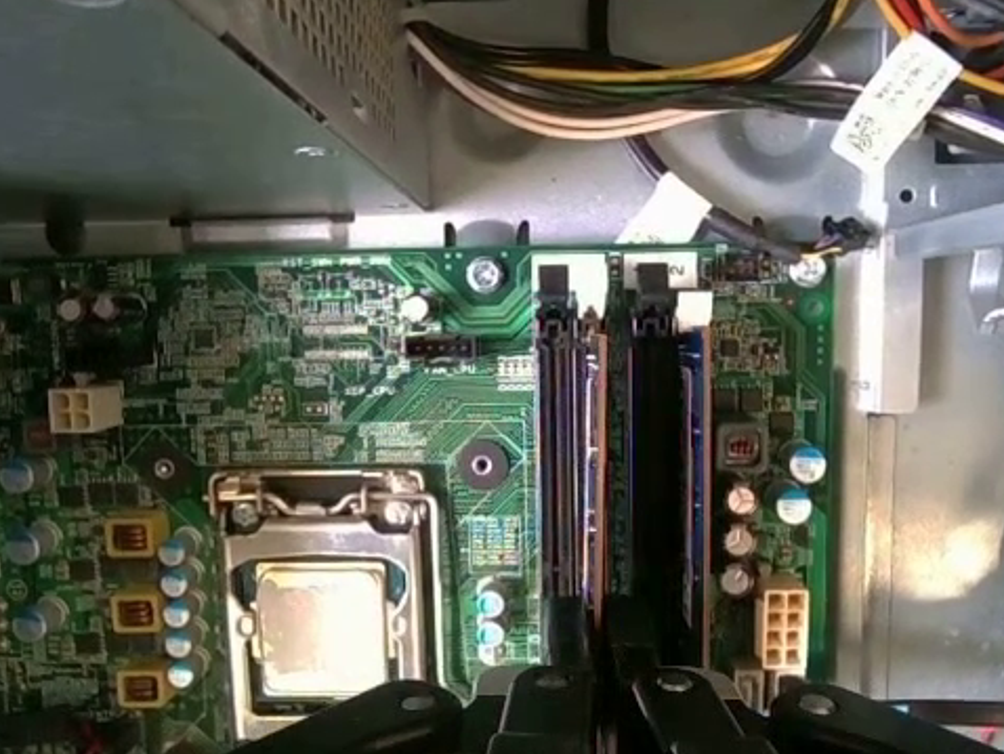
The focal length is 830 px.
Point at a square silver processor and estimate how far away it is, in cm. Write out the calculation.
Location: (320, 608)
Endpoints: (259, 629), (387, 629)
Size in the image = 387 - 259 = 128 px
Actual size: about 3.0 cm
Distance = focal length * actual size / size in the image = 830 * 3.0 / 128 = 19.5 cm
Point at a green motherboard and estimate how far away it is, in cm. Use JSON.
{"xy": [183, 500], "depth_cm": 19.5}
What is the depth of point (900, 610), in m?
0.21
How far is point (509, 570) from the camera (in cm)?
19.5
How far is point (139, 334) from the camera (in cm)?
19.1
